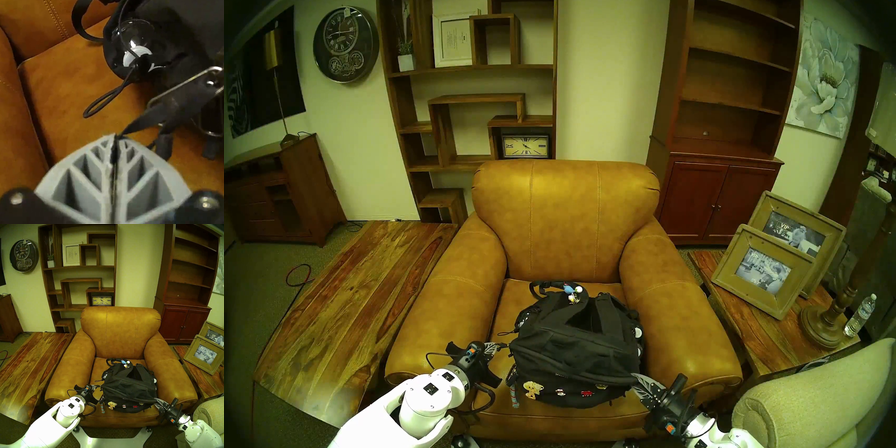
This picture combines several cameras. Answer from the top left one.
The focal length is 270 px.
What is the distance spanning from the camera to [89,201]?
0.089 m

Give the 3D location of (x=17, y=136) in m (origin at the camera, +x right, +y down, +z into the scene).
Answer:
(-0.104, 0.029, 0.298)

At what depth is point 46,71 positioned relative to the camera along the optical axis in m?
0.472

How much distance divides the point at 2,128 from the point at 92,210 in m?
0.228

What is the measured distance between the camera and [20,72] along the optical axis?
0.506 m

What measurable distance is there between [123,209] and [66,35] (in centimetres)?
53.7

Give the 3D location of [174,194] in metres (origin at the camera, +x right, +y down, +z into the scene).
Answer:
(0.020, 0.026, 0.085)

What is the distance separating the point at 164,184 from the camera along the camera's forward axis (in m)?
0.091

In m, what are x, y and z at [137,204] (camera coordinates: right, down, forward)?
(0.008, 0.030, 0.087)

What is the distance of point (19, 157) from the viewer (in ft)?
0.893

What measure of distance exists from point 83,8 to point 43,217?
1.216 feet

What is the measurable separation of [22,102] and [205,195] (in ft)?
1.113

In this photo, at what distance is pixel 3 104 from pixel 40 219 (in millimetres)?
275

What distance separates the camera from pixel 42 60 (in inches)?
19.80

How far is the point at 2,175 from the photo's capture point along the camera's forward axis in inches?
9.34

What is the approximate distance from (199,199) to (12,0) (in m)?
0.550

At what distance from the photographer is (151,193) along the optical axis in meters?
0.094

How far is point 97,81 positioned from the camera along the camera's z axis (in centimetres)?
41.1
